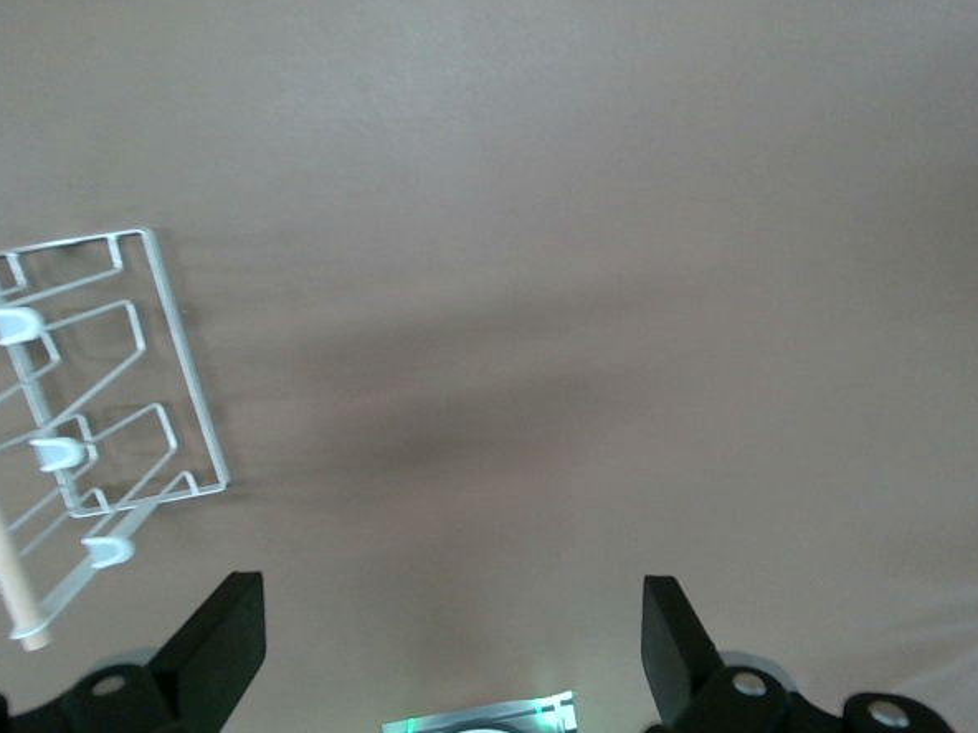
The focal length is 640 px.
Query: In the direction the fingers point, how far is the rack seen at (184, 352) ahead of the jaws? Roughly is fine.
Result: 362 millimeters
Query: To point the jaws dead-on at the rack seen at (184, 352), how much should they move horizontally and vertically in the gripper's own frame? Roughly is fine.
Result: Left: 248 millimeters, up: 24 millimeters
